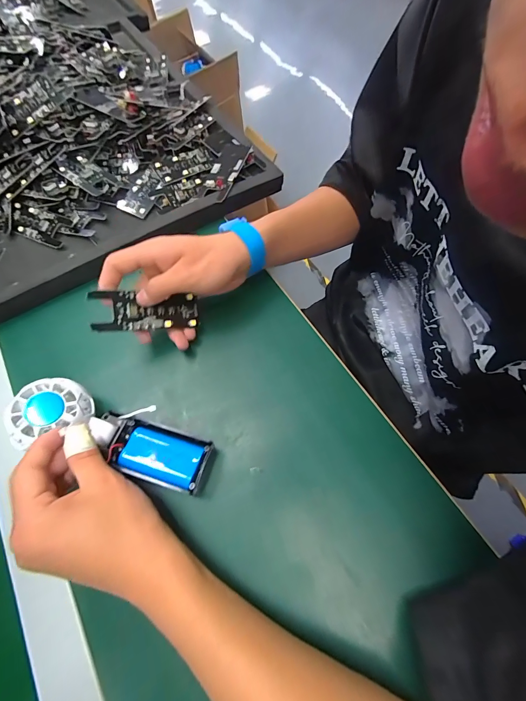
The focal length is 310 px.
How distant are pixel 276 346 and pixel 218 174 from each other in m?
0.239

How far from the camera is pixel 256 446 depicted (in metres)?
0.302

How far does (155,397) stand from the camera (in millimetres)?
315

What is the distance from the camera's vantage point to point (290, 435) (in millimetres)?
307

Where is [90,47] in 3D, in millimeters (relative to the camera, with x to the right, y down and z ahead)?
(-269, -473, 491)

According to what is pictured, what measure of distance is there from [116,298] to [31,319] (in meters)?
0.147

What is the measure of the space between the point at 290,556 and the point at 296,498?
0.044 m

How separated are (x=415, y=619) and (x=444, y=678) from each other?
0.031 m

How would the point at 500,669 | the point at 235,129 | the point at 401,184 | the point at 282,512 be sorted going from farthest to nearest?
the point at 235,129
the point at 401,184
the point at 282,512
the point at 500,669

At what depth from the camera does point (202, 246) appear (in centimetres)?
28.8

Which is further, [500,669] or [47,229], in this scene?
[47,229]

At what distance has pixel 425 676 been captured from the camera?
0.194m

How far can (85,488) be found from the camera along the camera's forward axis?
222 mm

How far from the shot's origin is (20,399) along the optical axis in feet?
0.831

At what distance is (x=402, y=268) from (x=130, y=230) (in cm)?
32.7

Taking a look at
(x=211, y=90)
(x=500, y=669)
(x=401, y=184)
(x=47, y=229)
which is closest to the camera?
(x=500, y=669)

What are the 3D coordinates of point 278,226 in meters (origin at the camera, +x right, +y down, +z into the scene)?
(0.017, -0.129, 0.327)

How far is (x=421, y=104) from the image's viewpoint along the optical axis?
25.1 cm

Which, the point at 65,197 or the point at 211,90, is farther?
the point at 211,90

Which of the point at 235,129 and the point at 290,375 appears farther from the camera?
the point at 235,129

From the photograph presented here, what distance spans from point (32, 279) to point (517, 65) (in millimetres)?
417

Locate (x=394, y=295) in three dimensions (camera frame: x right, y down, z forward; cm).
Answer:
(17.6, -7.4, 41.9)

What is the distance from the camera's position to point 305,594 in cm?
23.2
